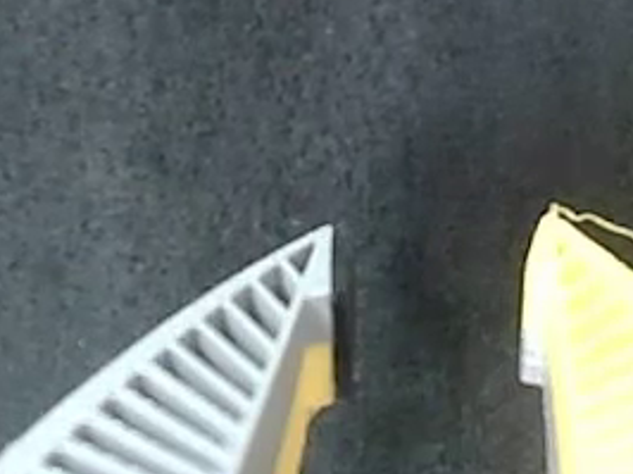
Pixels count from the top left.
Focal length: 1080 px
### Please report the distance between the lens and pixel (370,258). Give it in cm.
13 cm

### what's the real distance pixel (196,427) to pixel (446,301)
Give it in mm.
44 mm

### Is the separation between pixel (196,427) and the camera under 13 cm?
Yes

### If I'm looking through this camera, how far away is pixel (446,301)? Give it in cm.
13 cm

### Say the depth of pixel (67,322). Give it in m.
0.14 m

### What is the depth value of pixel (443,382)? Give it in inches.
5 in

